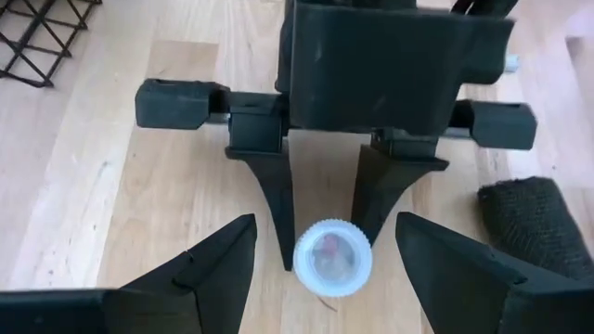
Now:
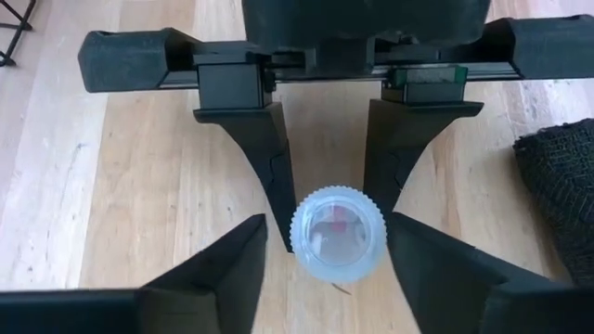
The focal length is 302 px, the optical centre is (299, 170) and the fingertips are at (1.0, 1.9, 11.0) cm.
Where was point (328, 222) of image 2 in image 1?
[326, 248]
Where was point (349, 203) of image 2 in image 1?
[344, 233]
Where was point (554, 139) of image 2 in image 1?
[508, 191]
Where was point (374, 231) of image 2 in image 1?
[362, 257]
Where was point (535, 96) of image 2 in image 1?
[497, 151]
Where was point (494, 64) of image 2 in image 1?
[460, 129]
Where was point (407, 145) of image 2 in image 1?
[391, 188]
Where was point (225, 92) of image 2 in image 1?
[252, 136]
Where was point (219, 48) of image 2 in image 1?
[248, 98]
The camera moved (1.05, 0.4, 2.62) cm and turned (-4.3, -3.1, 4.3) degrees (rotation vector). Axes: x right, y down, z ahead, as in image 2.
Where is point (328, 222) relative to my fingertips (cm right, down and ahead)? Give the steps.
Same point in image 1: (326, 248)
Lens distortion: small
Corrected for the turn = (326, 248) rotated by (4.3, 3.1, -4.3) degrees = (347, 222)
Disparity in x = 347 - 328 = 19 px
Pixels from centre = 347 - 299 = 48 px
Depth = (focal length * move right - pixels from centre * move ahead) / disparity = (302 * 1.05 - 48 * 2.62) / 19 = (317.1 - 125.76) / 19 = 191.34 / 19 = 10.1 cm
Right of the camera = (x - centre x) * depth / focal length = (328 - 299) * 10.1 / 302 = 1.0 cm
Down from the camera = (y - centre y) * depth / focal length = (222 - 170) * 10.1 / 302 = 1.7 cm
From the fingertips = (right, down, depth) - fingertips = (1.0, 1.7, 10.1) - (1.0, 1.9, 11.0) = (0.0, -0.2, -0.9) cm
Would the fingertips close on that exact spot? yes
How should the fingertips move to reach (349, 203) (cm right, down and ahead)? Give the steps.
Same point in image 1: (344, 233)
Lens distortion: small
Corrected for the turn = (344, 233) rotated by (4.3, 3.1, -4.3) degrees = (364, 206)
Disparity in x = 364 - 349 = 15 px
Pixels from centre = 364 - 299 = 65 px
Depth = (focal length * move right - pixels from centre * move ahead) / disparity = (302 * 1.05 - 65 * 2.62) / 15 = (317.1 - 170.3) / 15 = 146.8 / 15 = 9.8 cm
Right of the camera = (x - centre x) * depth / focal length = (349 - 299) * 9.8 / 302 = 1.6 cm
Down from the camera = (y - centre y) * depth / focal length = (203 - 170) * 9.8 / 302 = 1.1 cm
From the fingertips = (right, down, depth) - fingertips = (1.6, 1.1, 9.8) - (1.0, 1.9, 11.0) = (0.6, -0.8, -1.2) cm
Would the fingertips close on that exact spot? maybe
